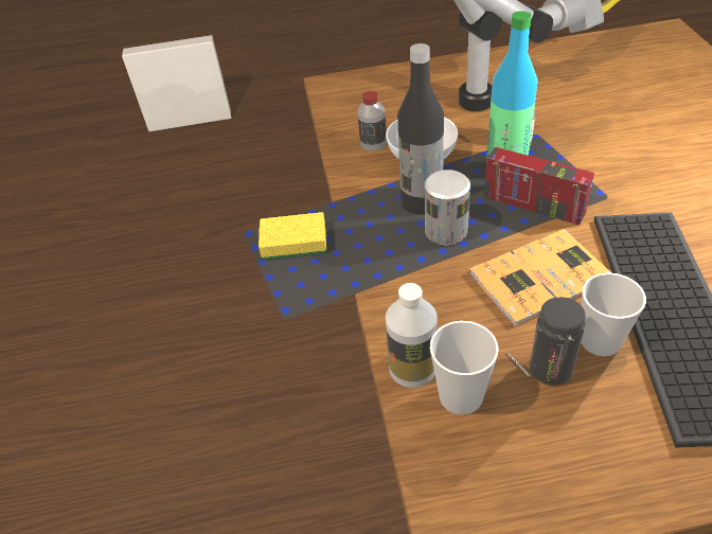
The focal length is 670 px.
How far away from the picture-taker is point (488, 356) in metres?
0.882

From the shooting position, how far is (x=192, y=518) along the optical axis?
165.8 cm

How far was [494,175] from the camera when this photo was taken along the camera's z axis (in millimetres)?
1175

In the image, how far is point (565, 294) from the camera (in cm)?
103.2

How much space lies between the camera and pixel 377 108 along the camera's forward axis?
1.291 metres

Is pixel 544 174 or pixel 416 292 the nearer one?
pixel 416 292

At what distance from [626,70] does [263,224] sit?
0.902 m

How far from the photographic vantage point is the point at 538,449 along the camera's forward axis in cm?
86.6

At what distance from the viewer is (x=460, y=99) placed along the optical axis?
141.8 cm

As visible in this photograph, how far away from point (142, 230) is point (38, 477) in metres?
0.951

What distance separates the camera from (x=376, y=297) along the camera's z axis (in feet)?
3.521

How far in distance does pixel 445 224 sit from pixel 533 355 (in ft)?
0.928

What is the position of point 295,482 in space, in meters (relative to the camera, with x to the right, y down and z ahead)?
(-0.154, 0.546, 1.702)

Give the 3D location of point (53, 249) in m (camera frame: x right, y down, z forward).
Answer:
(-1.073, -0.062, 2.396)

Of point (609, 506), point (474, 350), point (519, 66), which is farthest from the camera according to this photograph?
point (519, 66)

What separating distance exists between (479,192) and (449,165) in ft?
0.316

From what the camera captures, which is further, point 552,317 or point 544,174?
point 544,174

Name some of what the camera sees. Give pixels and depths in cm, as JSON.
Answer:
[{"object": "bottle", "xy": [514, 92], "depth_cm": 112.0}, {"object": "keyboard", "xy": [686, 337], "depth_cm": 95.0}, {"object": "sponge", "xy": [292, 236], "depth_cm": 113.9}, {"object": "book", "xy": [536, 274], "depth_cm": 106.4}]
